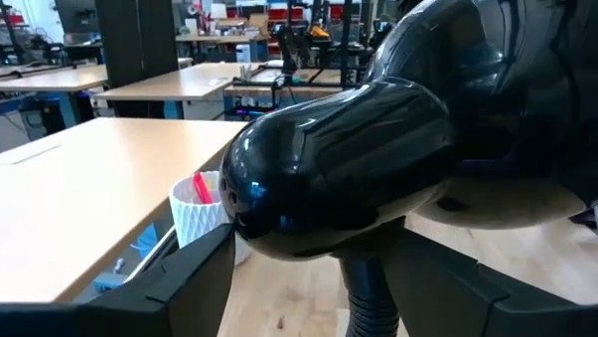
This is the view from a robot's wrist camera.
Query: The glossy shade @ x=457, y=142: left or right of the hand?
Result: right
